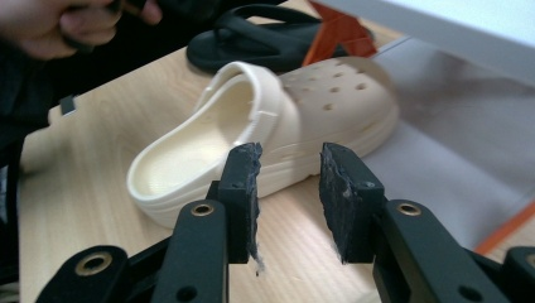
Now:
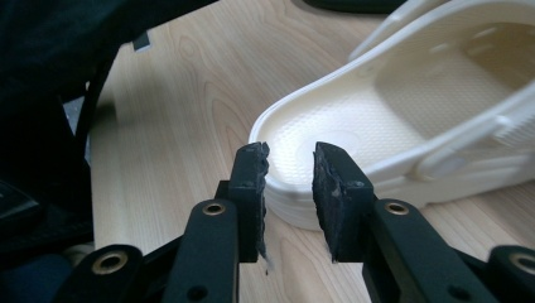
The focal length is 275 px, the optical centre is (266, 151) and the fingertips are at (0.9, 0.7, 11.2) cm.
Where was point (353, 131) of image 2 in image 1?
[203, 159]
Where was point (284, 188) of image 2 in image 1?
[160, 200]
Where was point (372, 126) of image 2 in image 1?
[216, 154]
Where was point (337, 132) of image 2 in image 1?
[192, 160]
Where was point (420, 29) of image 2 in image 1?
[223, 94]
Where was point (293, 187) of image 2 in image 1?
[164, 199]
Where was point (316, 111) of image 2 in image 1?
[179, 148]
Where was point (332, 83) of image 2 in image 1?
[186, 129]
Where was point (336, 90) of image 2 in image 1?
[190, 133]
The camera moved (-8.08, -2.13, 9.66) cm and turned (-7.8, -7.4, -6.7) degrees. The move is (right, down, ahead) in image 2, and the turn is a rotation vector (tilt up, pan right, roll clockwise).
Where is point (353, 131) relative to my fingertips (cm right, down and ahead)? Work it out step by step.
Same point in image 1: (203, 159)
Lens distortion: small
Without the rotation = (203, 159) rotated by (7.8, 7.4, 6.7) degrees = (241, 116)
Shift in x = 241 - 353 = -112 px
Pixels from centre = 241 - 266 = -25 px
Depth = (focal length * move right - pixels from centre * move ahead) / shift = (275 * (-8.08) - (-25) * 9.66) / (-112) = (-2222 - (-241.5)) / (-112) = -1980.5 / (-112) = 17.7 cm
Right of the camera = (x - centre x) * depth / focal length = (353 - 266) * 17.7 / 275 = 5.6 cm
Down from the camera = (y - centre y) * depth / focal length = (131 - 151) * 17.7 / 275 = -1.3 cm
From the fingertips = (right, down, depth) - fingertips = (5.6, -1.3, 17.7) - (0.9, 0.7, 11.2) = (4.7, -2.0, 6.5) cm
Would the fingertips close on that exact spot? no
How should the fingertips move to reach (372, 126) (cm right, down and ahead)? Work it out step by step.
Same point in image 1: (216, 154)
Lens distortion: small
Without the rotation = (216, 154) rotated by (7.8, 7.4, 6.7) degrees = (254, 113)
Shift in x = 254 - 372 = -118 px
Pixels from centre = 254 - 266 = -12 px
Depth = (focal length * move right - pixels from centre * move ahead) / shift = (275 * (-8.08) - (-12) * 9.66) / (-118) = (-2222 - (-115.92)) / (-118) = -2106.08 / (-118) = 17.8 cm
Right of the camera = (x - centre x) * depth / focal length = (372 - 266) * 17.8 / 275 = 6.9 cm
Down from the camera = (y - centre y) * depth / focal length = (126 - 151) * 17.8 / 275 = -1.6 cm
From the fingertips = (right, down, depth) - fingertips = (6.9, -1.6, 17.8) - (0.9, 0.7, 11.2) = (6.0, -2.3, 6.6) cm
Would the fingertips close on that exact spot? no
